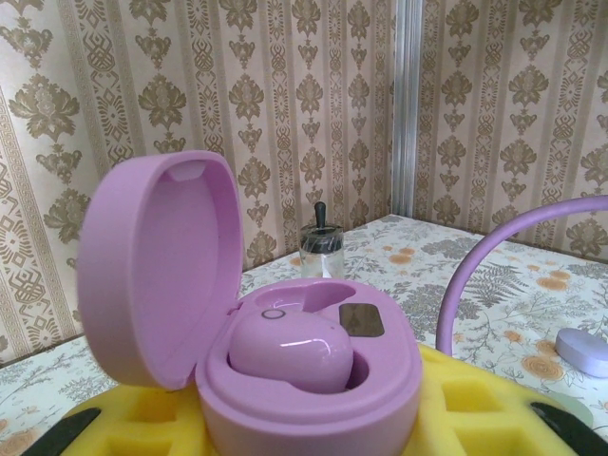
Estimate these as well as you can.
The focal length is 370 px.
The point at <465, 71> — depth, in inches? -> ~30.3 in.
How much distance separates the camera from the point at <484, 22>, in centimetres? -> ~71.5 cm.
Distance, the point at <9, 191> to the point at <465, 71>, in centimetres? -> ~81.1 cm.
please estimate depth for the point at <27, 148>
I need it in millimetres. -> ~429 mm.
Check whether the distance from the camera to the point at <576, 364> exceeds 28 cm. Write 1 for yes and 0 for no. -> 1
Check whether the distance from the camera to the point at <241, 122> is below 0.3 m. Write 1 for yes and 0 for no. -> 0
